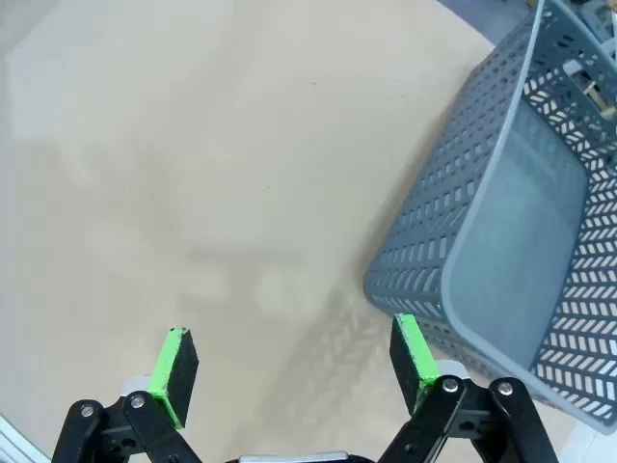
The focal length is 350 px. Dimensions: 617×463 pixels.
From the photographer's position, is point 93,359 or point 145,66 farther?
point 145,66

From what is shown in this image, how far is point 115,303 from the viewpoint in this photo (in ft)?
0.73

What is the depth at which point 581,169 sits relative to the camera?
330 millimetres

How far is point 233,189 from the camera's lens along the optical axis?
0.822 feet

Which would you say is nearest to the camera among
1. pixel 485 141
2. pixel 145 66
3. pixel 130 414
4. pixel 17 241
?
pixel 130 414

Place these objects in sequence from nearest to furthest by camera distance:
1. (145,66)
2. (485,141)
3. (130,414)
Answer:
(130,414) < (485,141) < (145,66)

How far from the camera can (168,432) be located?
7.4 cm

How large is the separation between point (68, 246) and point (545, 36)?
17.59 inches

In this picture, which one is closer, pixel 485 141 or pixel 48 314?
pixel 485 141

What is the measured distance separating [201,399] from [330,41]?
1.029 ft

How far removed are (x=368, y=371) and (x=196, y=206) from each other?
0.18m

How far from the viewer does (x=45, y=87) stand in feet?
0.74

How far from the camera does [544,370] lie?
0.871ft

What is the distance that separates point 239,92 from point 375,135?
0.12 m

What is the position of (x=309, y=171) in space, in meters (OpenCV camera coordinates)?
(0.001, -0.051, 0.264)

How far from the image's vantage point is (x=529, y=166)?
308 millimetres

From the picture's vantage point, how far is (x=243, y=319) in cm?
24.1

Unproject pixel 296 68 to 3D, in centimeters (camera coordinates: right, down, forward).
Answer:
(-1.1, -14.2, 27.2)

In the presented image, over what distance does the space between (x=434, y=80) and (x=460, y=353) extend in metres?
0.24

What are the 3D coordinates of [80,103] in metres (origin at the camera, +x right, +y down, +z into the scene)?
(-0.190, -0.112, 0.233)

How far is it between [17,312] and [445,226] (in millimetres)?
308

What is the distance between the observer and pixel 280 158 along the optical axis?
26.0 cm

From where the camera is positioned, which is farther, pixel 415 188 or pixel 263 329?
pixel 415 188
